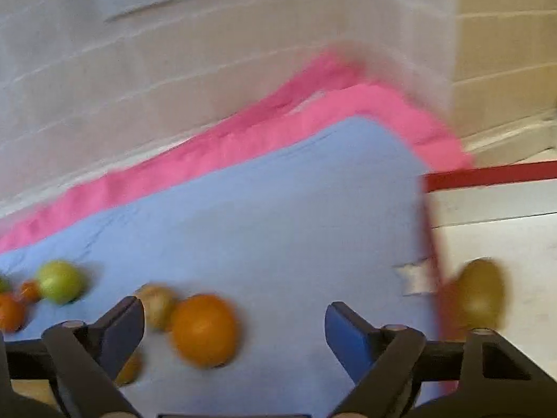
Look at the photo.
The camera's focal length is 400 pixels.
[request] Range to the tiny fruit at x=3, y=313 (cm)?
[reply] Around 34.2cm
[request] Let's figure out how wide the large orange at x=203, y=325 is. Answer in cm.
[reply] Around 5.2cm
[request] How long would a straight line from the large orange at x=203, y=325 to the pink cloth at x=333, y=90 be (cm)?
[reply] Around 35.9cm
